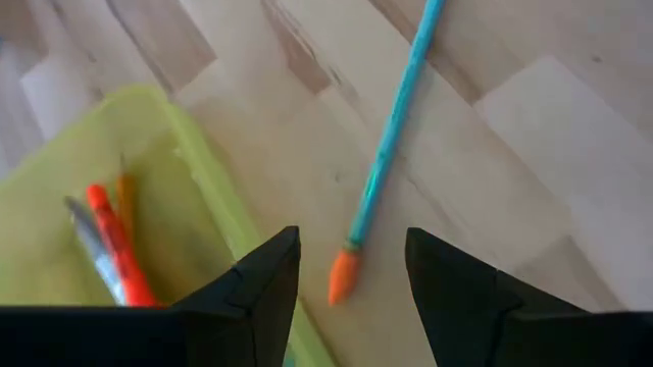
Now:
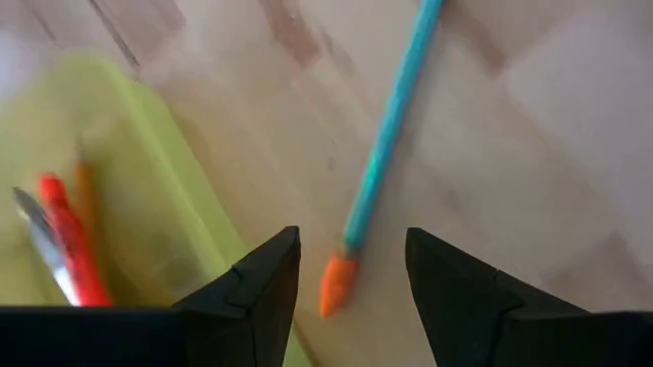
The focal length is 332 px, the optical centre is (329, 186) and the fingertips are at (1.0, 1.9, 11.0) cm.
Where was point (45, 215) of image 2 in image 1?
[92, 221]
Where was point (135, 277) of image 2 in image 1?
[171, 273]
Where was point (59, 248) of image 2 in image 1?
[108, 248]
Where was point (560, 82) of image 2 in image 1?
[526, 112]
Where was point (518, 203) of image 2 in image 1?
[493, 210]
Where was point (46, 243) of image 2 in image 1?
[97, 244]
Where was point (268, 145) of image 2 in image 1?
[284, 159]
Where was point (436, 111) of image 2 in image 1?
[425, 132]
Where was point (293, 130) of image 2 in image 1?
[305, 148]
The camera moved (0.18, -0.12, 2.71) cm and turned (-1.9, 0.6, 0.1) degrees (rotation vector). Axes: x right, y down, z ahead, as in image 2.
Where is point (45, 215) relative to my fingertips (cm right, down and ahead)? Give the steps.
Match in image 1: (92, 221)
Lens distortion: small
With the camera's turn undone = (92, 221) rotated by (1.9, -0.6, -0.1) degrees = (87, 211)
Shift in x = 87 - 45 = 42 px
Pixels from centre = 87 - 329 = -242 px
Depth = (focal length * move right - pixels from centre * move ahead) / shift = (332 * 0.18 - (-242) * 2.71) / 42 = (59.76 - (-655.82)) / 42 = 715.58 / 42 = 17.0 cm
Right of the camera ≈ -14.8 cm
Down from the camera ≈ 1.5 cm
From the fingertips = (right, down, depth) - fingertips = (-14.8, 1.5, 17.0) - (1.0, 1.9, 11.0) = (-15.8, -0.4, 6.0) cm
Is that point where the fingertips would close? no
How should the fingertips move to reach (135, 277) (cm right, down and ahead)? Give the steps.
Match in image 1: (171, 273)
Lens distortion: small
With the camera's turn undone = (171, 273) rotated by (1.9, -0.6, -0.1) degrees = (168, 262)
Shift in x = 168 - 135 = 33 px
Pixels from centre = 168 - 329 = -161 px
Depth = (focal length * move right - pixels from centre * move ahead) / shift = (332 * 0.18 - (-161) * 2.71) / 33 = (59.76 - (-436.31)) / 33 = 496.07 / 33 = 15.0 cm
Right of the camera ≈ -8.9 cm
Down from the camera ≈ 4.2 cm
From the fingertips = (right, down, depth) - fingertips = (-8.9, 4.2, 15.0) - (1.0, 1.9, 11.0) = (-9.9, 2.3, 4.0) cm
Is that point where the fingertips would close? no
